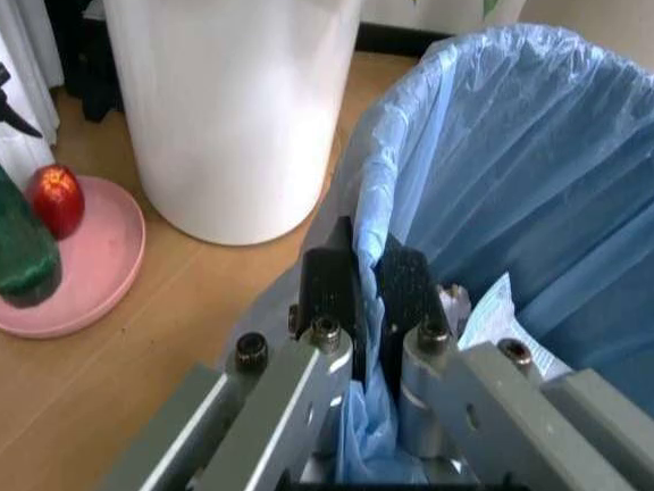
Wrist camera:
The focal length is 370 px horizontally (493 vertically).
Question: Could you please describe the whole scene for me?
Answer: A metal gripper with dark finger pads is pinching the edge of a blue plastic bag that lines a bin, with some crumpled paper-like waste inside. On the wood-coloured floor to the left, a pink plate holds a shiny red round item and a dark green object. A large white cylindrical container stands behind them.

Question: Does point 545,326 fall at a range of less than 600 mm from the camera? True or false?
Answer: True.

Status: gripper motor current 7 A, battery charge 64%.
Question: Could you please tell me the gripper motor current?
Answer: 7 A

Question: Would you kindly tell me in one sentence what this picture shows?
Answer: A gripper is holding the rim of a blue bin liner, near a white cylindrical container and a pink plate with a red item and a green item on it.

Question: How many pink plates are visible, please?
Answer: One

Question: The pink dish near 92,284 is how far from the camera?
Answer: 516 mm.

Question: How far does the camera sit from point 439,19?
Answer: 1019 mm.

